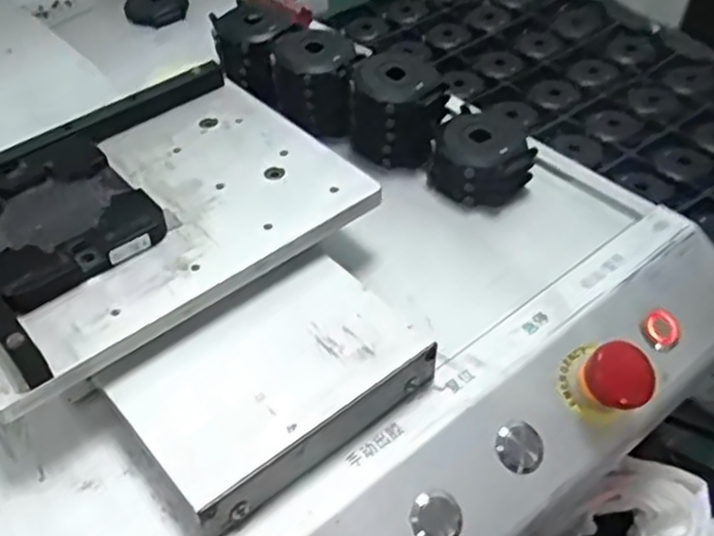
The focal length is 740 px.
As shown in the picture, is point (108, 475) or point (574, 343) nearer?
point (108, 475)

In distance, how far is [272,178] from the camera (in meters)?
0.366

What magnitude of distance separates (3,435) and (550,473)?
23.4 cm

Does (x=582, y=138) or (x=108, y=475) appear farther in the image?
(x=582, y=138)

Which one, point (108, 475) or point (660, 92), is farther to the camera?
point (660, 92)

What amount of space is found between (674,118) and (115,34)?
491mm

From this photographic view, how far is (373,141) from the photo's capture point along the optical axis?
0.426 meters

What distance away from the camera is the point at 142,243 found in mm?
326

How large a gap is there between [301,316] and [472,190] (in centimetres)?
13.2

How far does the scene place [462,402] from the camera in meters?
0.317

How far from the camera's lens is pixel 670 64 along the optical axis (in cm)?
75.2

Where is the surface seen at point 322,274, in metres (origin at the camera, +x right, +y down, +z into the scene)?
(-0.016, 0.003, 0.341)

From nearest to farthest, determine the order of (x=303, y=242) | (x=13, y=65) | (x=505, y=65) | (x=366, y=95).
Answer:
(x=303, y=242) → (x=366, y=95) → (x=13, y=65) → (x=505, y=65)

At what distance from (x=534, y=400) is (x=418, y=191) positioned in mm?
143

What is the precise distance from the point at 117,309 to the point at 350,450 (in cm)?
11.4

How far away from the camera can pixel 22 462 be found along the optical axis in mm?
296

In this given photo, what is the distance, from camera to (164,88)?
0.398m

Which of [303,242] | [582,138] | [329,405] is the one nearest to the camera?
[329,405]

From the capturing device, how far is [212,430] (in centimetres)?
28.1

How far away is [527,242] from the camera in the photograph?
0.392 metres

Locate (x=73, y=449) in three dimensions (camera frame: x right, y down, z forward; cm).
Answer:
(-12.0, 7.7, 30.1)

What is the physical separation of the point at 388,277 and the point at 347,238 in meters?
0.034

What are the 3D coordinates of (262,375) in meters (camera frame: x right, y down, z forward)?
(-0.039, 0.044, 0.300)
